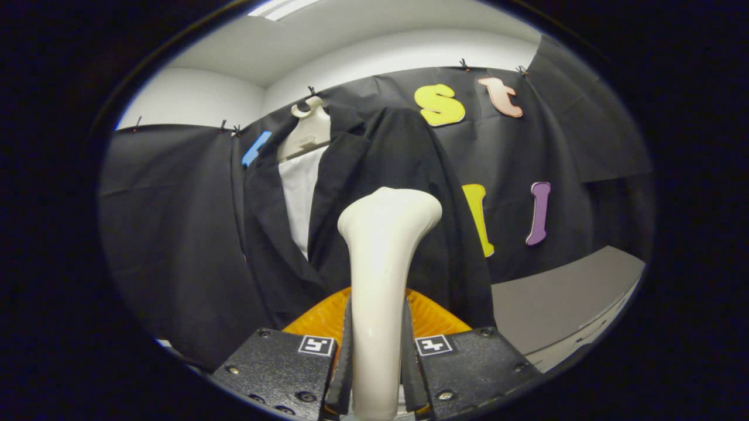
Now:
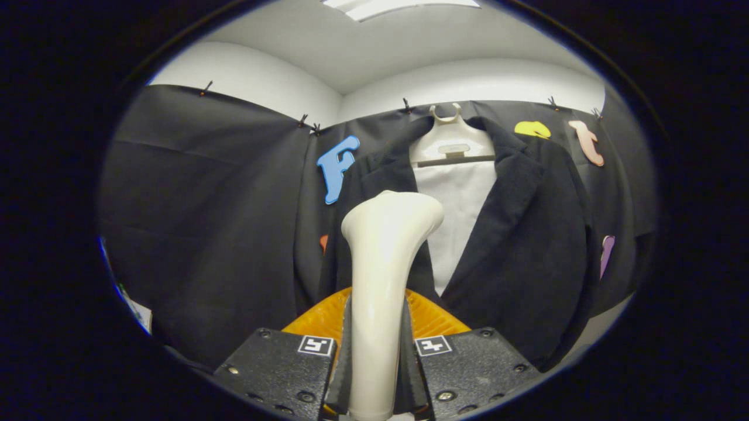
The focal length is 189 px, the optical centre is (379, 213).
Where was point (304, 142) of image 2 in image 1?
[228, 145]
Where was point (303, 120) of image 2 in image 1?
[223, 126]
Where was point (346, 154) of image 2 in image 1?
hidden
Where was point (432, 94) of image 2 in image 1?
[345, 73]
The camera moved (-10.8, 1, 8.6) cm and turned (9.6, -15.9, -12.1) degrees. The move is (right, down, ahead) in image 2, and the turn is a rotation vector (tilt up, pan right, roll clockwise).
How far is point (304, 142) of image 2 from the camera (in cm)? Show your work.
Same point in image 1: (228, 145)
Lens distortion: too large to triangulate
Estimated depth ≈ 86.8 cm
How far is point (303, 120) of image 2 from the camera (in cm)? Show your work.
Same point in image 1: (223, 126)
Lens distortion: too large to triangulate
Estimated depth ≈ 84.4 cm
